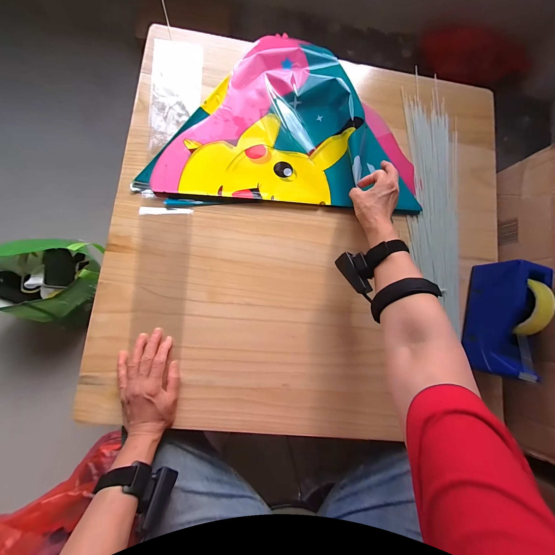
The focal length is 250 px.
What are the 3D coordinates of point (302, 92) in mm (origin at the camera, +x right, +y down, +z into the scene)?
(50, -375, 505)

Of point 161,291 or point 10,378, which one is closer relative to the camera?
point 161,291

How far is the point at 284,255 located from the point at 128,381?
33.9 cm

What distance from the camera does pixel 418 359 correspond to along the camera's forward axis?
0.28 metres

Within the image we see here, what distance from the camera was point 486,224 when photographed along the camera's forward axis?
21.78 inches

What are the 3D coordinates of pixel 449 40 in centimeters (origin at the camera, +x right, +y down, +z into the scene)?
(74.2, -102.4, 107.6)

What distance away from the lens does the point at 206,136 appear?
1.608 feet

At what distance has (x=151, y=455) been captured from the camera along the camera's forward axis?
37.7 cm

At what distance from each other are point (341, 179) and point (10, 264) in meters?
1.03

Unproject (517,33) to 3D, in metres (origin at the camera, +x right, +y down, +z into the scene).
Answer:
(1.079, -1.097, 1.121)

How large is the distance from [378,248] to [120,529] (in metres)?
0.48

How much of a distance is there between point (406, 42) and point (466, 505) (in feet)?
5.47

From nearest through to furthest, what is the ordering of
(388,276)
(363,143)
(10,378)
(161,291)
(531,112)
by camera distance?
(388,276), (161,291), (363,143), (10,378), (531,112)

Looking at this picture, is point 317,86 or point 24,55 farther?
point 24,55

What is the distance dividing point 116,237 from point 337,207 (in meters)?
0.42

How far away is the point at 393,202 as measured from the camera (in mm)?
422

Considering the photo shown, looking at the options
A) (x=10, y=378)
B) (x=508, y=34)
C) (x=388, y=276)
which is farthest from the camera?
(x=508, y=34)

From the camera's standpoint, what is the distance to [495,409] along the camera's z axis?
50.5cm

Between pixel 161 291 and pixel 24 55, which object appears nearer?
pixel 161 291

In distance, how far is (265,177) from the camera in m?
0.49

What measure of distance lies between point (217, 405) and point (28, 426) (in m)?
1.11

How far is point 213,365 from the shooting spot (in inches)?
17.94

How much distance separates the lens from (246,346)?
1.522 ft
